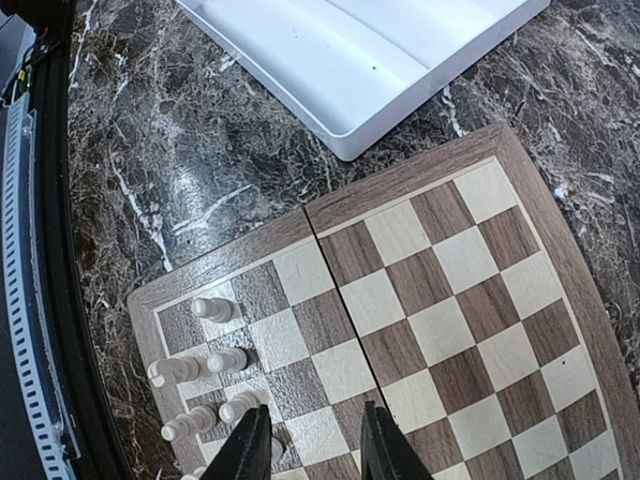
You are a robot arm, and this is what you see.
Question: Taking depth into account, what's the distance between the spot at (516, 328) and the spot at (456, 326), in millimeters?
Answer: 36 mm.

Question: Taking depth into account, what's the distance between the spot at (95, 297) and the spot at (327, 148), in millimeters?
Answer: 226 mm.

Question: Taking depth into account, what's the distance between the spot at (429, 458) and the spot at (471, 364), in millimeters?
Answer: 58 mm.

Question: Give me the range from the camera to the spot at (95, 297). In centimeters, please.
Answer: 26.9 cm.

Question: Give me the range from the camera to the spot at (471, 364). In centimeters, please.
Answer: 18.3 cm.

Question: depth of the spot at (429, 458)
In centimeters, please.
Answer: 17.5 cm.

